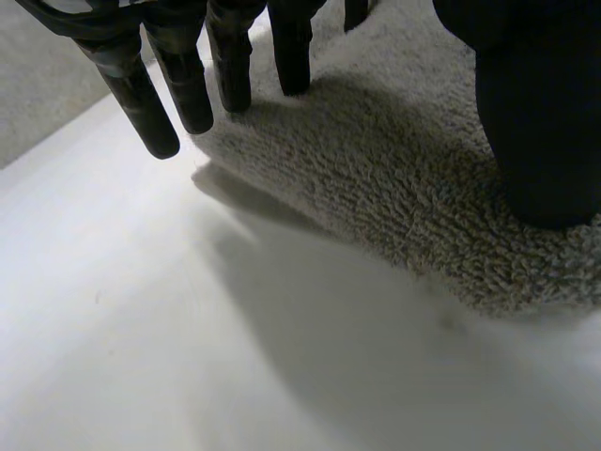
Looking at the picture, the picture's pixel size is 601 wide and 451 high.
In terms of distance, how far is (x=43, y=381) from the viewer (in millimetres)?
185

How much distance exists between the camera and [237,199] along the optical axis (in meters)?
0.22

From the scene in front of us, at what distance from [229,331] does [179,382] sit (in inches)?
1.10

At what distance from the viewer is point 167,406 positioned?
0.473ft

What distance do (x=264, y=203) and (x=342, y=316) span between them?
3.52 inches

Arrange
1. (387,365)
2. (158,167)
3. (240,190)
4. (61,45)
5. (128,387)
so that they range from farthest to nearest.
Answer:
(61,45) → (158,167) → (240,190) → (128,387) → (387,365)

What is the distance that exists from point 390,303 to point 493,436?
0.172 feet

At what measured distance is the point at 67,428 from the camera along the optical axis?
6.17 inches

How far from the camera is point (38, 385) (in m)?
0.18

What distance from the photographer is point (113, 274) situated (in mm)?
225

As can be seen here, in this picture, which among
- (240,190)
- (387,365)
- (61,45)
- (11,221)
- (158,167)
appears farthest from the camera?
(61,45)

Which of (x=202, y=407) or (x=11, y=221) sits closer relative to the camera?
(x=202, y=407)

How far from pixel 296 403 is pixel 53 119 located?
2.174ft

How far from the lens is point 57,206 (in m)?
0.35

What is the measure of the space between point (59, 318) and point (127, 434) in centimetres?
10.9

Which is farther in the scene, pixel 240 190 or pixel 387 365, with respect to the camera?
pixel 240 190

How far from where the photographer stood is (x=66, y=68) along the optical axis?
579 mm

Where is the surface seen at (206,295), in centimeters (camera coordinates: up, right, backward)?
(-3.2, -4.6, -17.9)

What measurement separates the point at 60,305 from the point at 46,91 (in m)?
0.51

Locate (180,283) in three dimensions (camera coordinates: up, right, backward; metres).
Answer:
(-0.029, -0.063, -0.193)

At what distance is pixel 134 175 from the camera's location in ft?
1.04

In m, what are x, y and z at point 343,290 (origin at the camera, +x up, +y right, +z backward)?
(-0.026, 0.017, -0.152)

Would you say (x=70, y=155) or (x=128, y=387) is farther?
(x=70, y=155)
